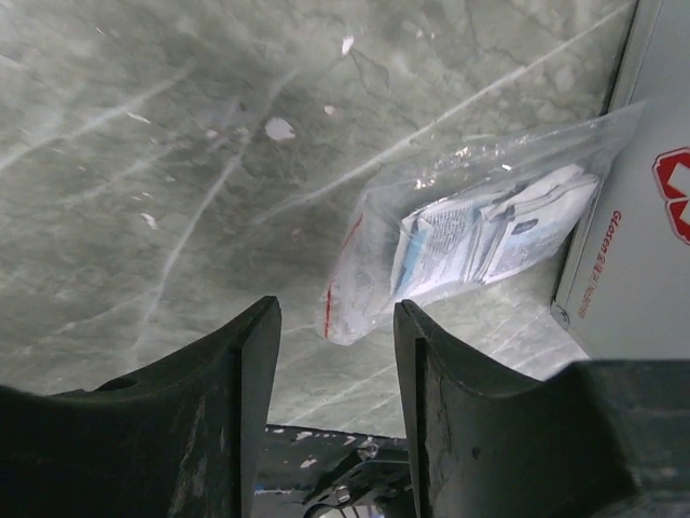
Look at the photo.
Input: how much behind pixel (x=372, y=58) is pixel (x=478, y=292)
Use a full sentence.
Output: The depth offset of pixel (x=478, y=292) relative to pixel (x=372, y=58) is 99 mm.
Input: Along the viewing direction, how far away is pixel (x=662, y=132)? Use a full sentence.
Output: The range from the camera to pixel (x=662, y=132) is 139 mm.
Input: 60 mm: is pixel (x=2, y=203) farther than that from the camera? (Y/N)
Output: Y
Input: Looking at this photo, is pixel (x=303, y=247) or pixel (x=477, y=496) farther from where the picture was taken? Use a full sentence.
Output: Of pixel (x=303, y=247) and pixel (x=477, y=496), the more distant from the viewpoint is pixel (x=303, y=247).
